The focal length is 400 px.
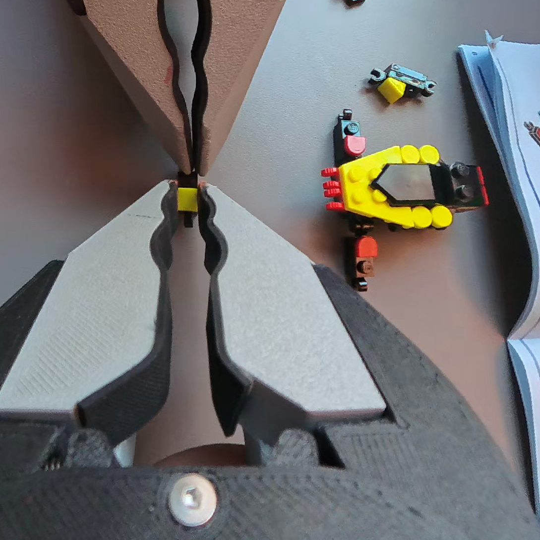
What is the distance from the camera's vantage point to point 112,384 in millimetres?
66

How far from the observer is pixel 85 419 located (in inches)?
2.45

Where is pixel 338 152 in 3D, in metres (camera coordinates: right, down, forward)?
(0.026, -0.050, 0.170)

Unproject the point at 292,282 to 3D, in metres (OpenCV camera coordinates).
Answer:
(0.004, 0.002, 0.094)

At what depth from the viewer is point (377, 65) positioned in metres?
0.181

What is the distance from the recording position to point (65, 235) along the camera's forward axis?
143 millimetres

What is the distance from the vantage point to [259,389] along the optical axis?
71 mm

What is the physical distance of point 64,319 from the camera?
7.5 cm

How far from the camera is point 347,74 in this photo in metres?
0.177

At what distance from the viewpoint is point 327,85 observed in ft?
0.572

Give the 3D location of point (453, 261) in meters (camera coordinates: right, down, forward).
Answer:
(0.073, -0.006, 0.186)

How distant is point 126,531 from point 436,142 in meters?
0.186

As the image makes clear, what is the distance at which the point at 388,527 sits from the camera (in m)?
0.055
